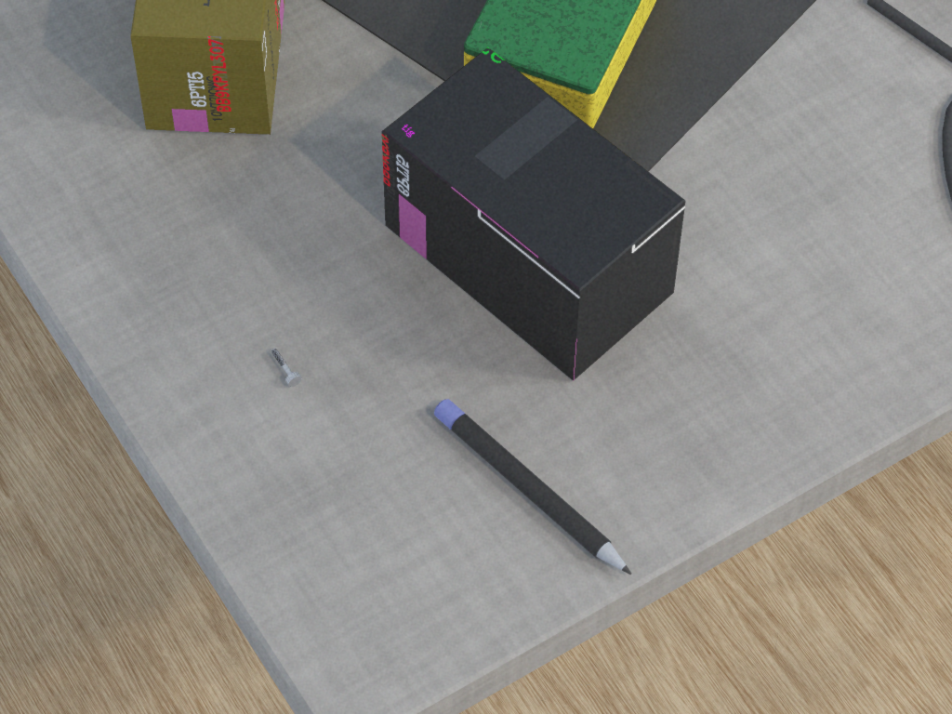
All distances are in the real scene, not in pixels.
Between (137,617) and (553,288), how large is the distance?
0.875m

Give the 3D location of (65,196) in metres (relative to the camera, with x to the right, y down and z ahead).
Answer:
(-0.196, -0.076, 1.246)

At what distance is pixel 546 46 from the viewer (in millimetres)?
1249

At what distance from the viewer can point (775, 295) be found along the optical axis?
1.219 metres

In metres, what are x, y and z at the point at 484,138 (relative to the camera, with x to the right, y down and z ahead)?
(0.004, -0.098, 1.172)

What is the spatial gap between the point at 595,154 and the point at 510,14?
12.4 cm

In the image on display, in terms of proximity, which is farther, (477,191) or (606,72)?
(606,72)

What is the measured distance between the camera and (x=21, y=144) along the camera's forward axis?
1262mm

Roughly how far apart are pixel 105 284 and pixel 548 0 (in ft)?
0.834

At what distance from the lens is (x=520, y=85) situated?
3.897 ft

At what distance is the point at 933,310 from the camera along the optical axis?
121.5 cm

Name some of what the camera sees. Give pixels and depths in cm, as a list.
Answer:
- bolt (291, 376): 118.5 cm
- pen (528, 483): 115.3 cm

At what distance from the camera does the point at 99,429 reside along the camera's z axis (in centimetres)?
202.8

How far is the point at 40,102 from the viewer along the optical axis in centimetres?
127.6

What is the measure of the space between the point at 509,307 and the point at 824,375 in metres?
0.147

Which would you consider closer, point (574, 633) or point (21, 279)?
point (574, 633)

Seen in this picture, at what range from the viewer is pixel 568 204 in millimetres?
1153
